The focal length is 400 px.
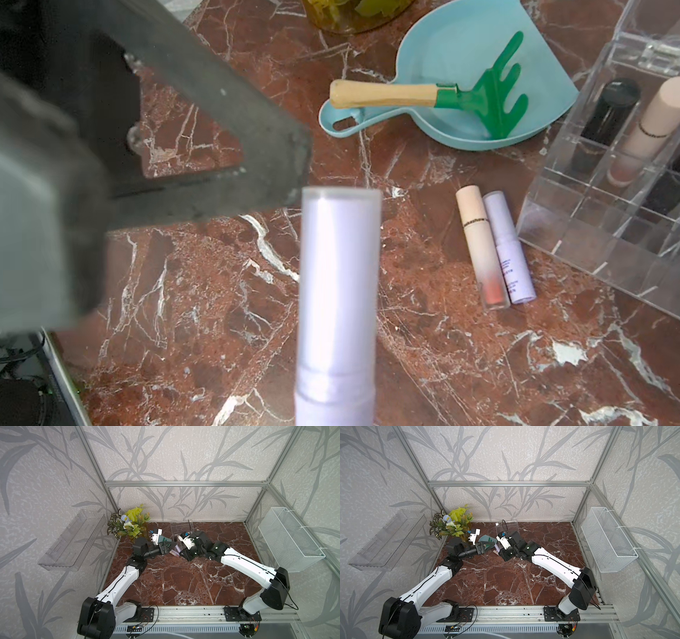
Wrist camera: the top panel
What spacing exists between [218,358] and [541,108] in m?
0.341

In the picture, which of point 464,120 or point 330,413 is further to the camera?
point 464,120

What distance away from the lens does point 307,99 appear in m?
0.423

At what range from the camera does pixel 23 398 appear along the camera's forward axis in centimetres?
34.6

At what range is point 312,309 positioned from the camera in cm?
8.1

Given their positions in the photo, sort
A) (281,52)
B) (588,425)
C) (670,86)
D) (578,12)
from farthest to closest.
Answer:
(281,52) > (578,12) > (588,425) > (670,86)

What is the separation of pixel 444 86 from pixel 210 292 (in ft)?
0.895

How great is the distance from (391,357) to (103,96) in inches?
10.33

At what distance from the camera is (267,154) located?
0.088 metres

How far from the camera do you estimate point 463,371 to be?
0.950ft

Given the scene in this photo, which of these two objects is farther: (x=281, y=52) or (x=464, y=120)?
(x=281, y=52)

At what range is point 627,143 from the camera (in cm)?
27.0

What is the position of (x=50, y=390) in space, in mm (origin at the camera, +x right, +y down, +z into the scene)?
(-286, 163, 372)

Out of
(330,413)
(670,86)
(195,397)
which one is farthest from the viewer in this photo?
(195,397)

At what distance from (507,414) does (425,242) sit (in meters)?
0.132

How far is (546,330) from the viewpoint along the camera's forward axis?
0.285 meters

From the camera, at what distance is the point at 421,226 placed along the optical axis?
0.339 meters

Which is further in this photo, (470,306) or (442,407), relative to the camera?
(470,306)

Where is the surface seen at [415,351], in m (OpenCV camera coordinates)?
(0.058, 0.101, 0.303)

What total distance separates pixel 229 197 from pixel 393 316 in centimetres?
24.8

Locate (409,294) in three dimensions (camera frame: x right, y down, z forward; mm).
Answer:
(56, 62, 321)

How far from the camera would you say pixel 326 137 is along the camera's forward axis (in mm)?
399

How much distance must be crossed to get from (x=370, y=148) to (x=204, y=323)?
0.219m
